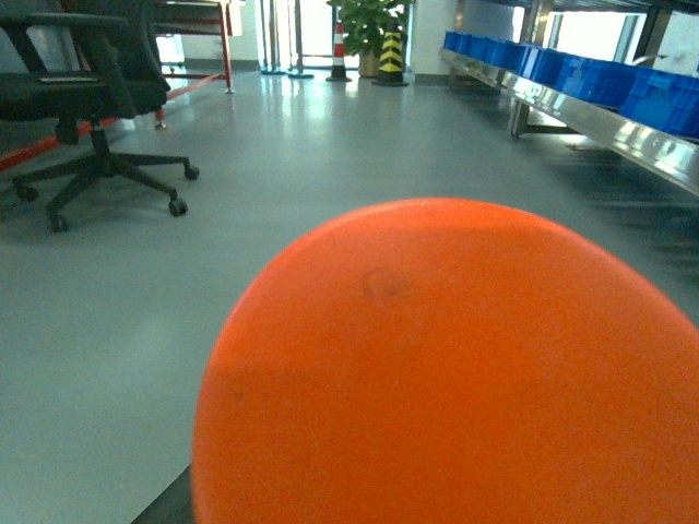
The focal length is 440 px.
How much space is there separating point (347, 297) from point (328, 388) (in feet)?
0.06

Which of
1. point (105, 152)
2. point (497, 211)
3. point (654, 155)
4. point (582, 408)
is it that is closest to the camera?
point (582, 408)

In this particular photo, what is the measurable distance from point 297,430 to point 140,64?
1701 mm

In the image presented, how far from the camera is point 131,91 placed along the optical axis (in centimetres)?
139.5

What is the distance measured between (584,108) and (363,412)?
1.84 meters

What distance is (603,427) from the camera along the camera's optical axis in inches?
2.64

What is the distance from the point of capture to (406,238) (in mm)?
91

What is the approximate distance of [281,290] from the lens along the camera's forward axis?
8.2 cm

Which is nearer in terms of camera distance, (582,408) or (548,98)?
(582,408)

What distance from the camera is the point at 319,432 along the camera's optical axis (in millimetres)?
67

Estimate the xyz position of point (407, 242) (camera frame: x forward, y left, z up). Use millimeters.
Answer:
(89, -10, 6)

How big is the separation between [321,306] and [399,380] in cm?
1.9

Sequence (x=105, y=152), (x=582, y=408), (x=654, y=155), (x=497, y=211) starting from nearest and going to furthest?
(x=582, y=408) < (x=497, y=211) < (x=654, y=155) < (x=105, y=152)

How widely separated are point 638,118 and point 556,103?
17.96 inches

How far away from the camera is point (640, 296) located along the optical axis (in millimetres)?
83

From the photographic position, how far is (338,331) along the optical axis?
76 mm

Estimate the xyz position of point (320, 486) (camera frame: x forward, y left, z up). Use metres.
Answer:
(0.063, 0.005, -0.031)

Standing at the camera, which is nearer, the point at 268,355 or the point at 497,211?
the point at 268,355

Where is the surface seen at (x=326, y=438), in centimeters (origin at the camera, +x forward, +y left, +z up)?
(6.7, 0.5, -2.5)

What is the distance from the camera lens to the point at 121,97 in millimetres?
1339

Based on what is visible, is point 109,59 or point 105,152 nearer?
point 109,59

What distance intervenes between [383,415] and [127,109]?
1.58 meters

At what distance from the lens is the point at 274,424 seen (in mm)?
69
